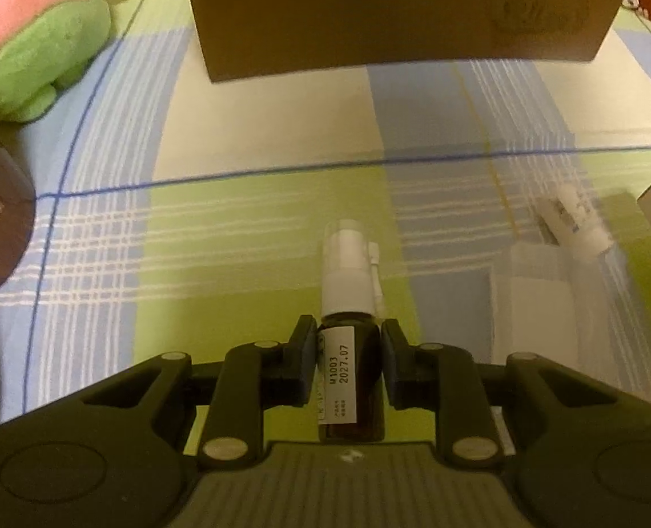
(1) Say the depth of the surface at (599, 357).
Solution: It's roughly 7.9 inches from the lens.
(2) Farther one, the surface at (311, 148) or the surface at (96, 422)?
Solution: Looks like the surface at (311, 148).
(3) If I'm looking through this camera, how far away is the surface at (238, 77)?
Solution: Depth: 11.4 inches.
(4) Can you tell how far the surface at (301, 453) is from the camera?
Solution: Looks like 2.5 inches.
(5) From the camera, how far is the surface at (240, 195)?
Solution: 9.8 inches, roughly.
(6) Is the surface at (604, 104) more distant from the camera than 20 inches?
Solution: No
